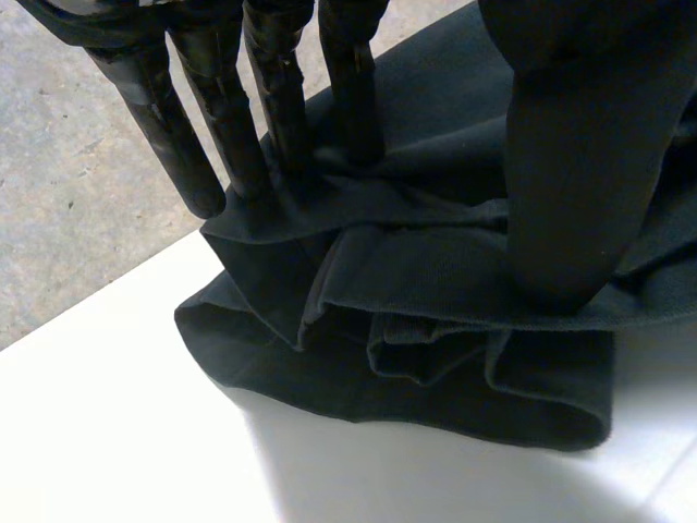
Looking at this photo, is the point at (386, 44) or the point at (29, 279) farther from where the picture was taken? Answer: point at (386, 44)
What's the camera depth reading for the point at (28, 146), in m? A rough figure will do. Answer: 0.46
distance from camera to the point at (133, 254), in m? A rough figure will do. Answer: 0.53
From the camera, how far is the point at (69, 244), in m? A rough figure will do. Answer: 0.50
